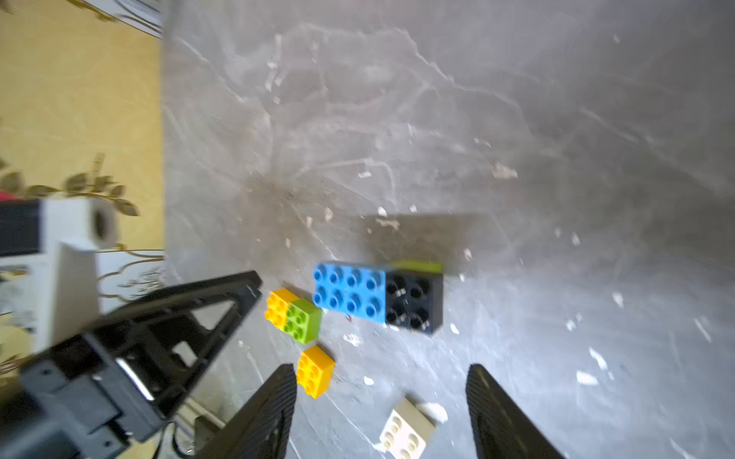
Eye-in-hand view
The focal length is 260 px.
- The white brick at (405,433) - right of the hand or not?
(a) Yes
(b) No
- (a) Yes
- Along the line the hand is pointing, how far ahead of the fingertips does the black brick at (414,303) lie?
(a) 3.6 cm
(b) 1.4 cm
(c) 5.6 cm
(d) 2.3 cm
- (c) 5.6 cm
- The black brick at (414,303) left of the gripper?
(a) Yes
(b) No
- (b) No
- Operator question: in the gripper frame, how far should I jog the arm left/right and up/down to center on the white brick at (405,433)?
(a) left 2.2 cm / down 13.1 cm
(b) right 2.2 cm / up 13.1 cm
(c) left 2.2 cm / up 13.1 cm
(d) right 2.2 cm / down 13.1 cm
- (d) right 2.2 cm / down 13.1 cm
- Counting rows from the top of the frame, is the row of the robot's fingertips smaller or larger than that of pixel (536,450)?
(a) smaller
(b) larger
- (a) smaller
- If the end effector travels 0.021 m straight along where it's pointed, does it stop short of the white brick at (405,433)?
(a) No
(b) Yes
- (b) Yes
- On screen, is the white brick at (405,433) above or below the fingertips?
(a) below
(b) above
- (a) below
